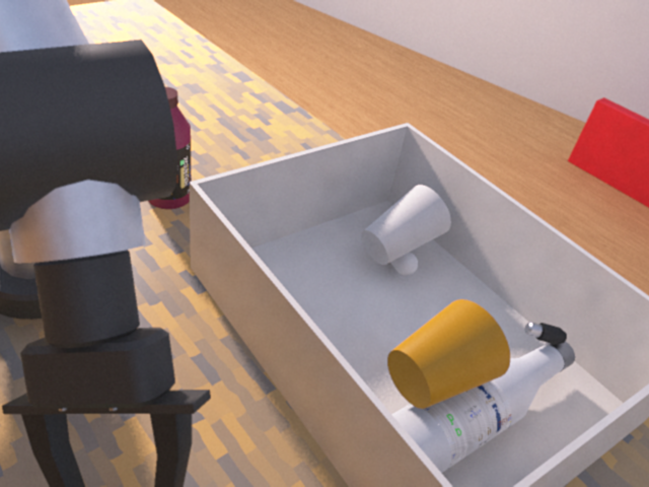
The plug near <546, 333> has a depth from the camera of 586 mm.
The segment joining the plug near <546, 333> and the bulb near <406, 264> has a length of 172 mm.
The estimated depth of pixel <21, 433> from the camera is 495 mm.
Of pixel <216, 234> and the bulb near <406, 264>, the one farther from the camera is the bulb near <406, 264>.
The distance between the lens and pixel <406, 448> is 411 mm.
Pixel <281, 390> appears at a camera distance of 562 mm.
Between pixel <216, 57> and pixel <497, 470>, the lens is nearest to pixel <497, 470>.
